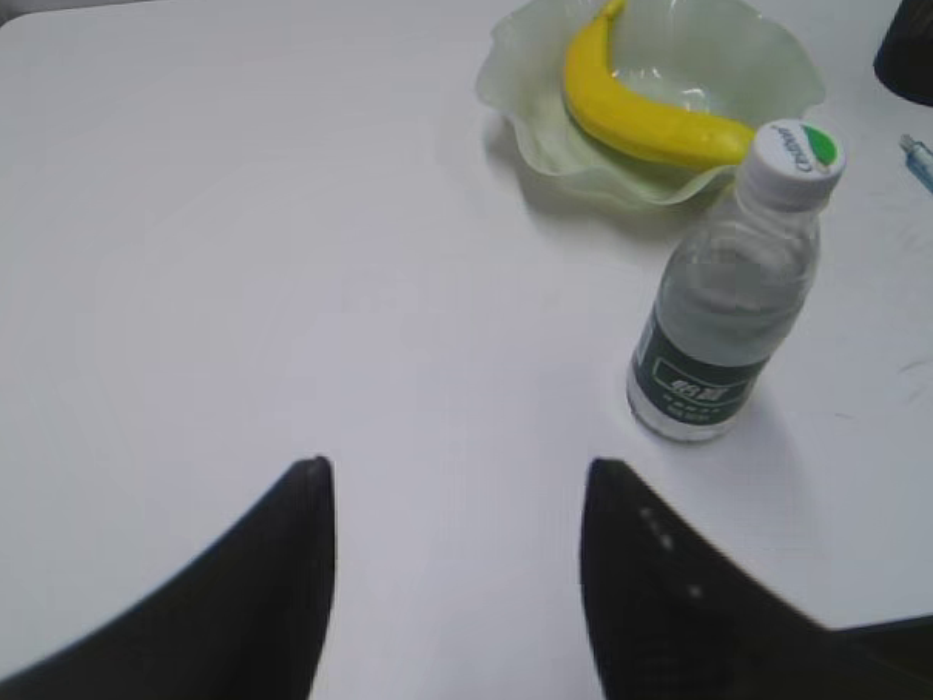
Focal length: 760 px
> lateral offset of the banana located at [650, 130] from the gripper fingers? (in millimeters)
right 123mm
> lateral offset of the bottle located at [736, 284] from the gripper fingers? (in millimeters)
right 108mm
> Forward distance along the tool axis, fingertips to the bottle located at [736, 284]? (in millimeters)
172mm
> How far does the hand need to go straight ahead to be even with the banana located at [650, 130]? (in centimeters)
37.4cm
